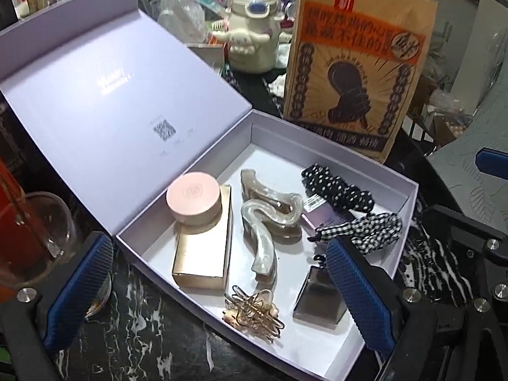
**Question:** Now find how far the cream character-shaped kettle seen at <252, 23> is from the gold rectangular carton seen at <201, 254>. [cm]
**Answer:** 37.1 cm

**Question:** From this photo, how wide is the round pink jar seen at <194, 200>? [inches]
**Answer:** 2.0 in

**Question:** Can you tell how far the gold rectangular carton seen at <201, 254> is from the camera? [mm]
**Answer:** 236 mm

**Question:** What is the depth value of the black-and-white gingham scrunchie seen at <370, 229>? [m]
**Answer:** 0.239 m

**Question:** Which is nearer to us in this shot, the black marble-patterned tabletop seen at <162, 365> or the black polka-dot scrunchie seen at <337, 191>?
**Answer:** the black marble-patterned tabletop

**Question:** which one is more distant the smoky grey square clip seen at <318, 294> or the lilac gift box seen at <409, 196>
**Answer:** the lilac gift box

